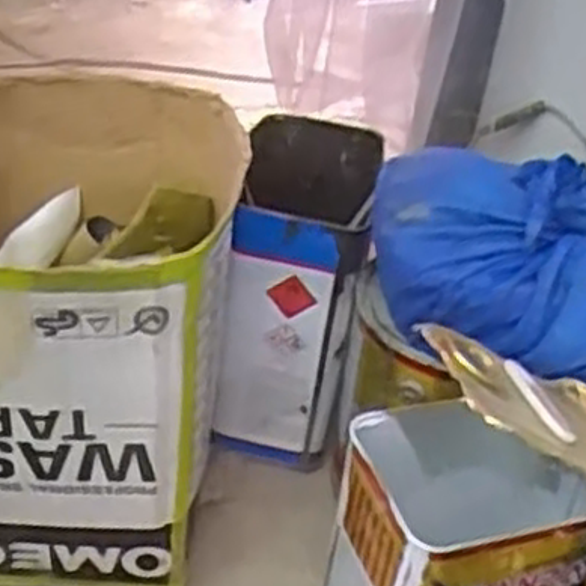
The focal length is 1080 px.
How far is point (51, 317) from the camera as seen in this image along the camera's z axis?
2.069 feet

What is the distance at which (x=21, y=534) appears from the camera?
0.756m

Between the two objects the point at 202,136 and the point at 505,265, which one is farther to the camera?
the point at 202,136

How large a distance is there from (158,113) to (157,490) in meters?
0.273

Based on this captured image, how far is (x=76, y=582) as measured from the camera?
0.800m

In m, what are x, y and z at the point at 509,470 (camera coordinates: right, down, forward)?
(0.143, 0.117, 0.720)

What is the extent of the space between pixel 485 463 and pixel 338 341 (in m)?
0.181

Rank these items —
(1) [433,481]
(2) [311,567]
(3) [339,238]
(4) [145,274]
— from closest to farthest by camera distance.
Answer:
(4) [145,274] < (1) [433,481] < (3) [339,238] < (2) [311,567]

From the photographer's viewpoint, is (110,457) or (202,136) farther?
(202,136)

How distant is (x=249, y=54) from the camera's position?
1.442 meters

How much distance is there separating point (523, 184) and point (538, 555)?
0.251 m

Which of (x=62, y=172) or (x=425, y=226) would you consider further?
(x=62, y=172)

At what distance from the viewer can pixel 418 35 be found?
42.06 inches

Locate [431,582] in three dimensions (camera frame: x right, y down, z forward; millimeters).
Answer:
(74, 155, 586)

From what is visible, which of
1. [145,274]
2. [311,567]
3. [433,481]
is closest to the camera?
[145,274]

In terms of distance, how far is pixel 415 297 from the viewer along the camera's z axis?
71.1 cm

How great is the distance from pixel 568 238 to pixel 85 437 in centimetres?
33.3

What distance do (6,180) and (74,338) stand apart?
0.237 m

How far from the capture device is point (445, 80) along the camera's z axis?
3.043ft

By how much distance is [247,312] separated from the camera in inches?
32.80

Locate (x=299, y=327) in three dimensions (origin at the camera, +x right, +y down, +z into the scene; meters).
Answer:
(0.005, 0.027, 0.837)

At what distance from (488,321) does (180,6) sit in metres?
1.006

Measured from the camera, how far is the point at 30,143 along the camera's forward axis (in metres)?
0.816
